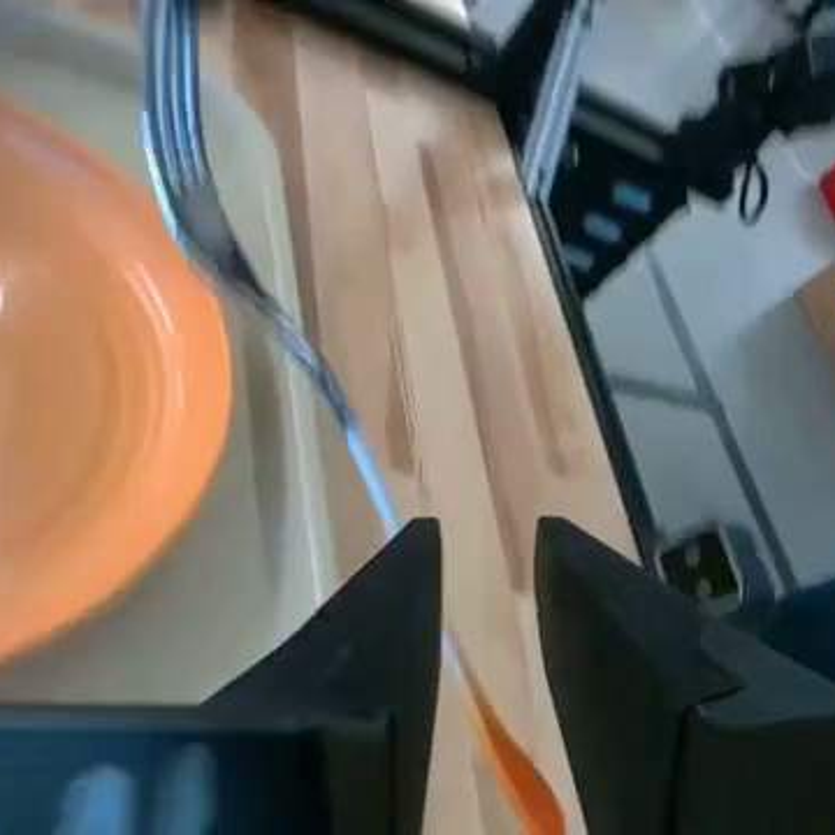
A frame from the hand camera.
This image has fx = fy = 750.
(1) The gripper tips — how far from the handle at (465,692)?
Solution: Around 22.5 centimetres to the handle at (465,692).
